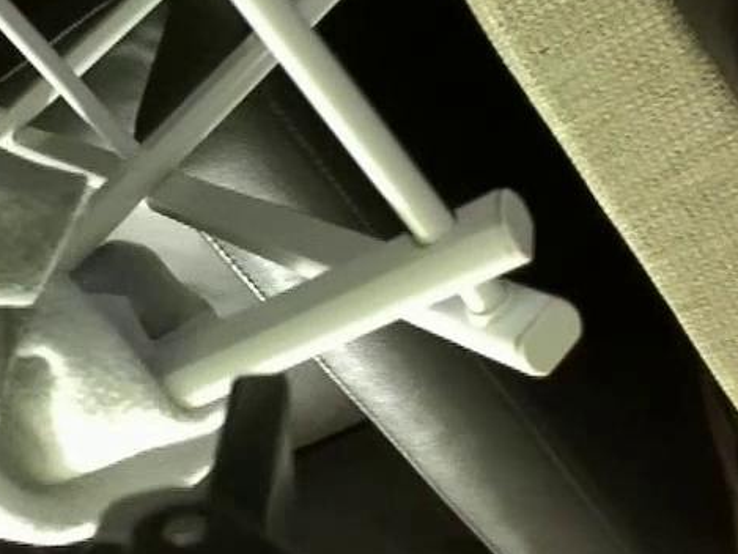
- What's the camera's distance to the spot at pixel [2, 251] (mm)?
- 247 mm
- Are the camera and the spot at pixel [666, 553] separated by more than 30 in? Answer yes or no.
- yes
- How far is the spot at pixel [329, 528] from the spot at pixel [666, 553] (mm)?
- 361 mm
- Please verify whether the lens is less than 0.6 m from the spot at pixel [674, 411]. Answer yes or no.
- no
